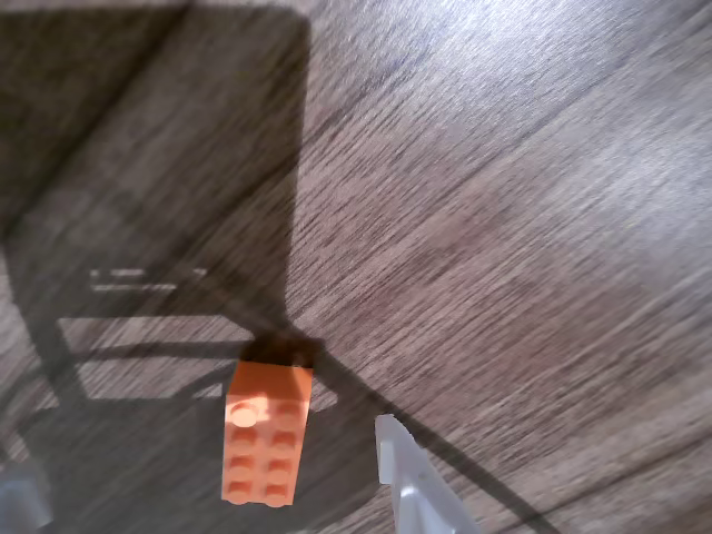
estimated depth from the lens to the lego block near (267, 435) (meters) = 0.087
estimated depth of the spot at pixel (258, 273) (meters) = 0.083
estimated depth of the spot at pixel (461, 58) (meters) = 0.066
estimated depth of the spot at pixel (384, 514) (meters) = 0.117
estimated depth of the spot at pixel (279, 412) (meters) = 0.084
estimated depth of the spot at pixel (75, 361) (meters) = 0.092
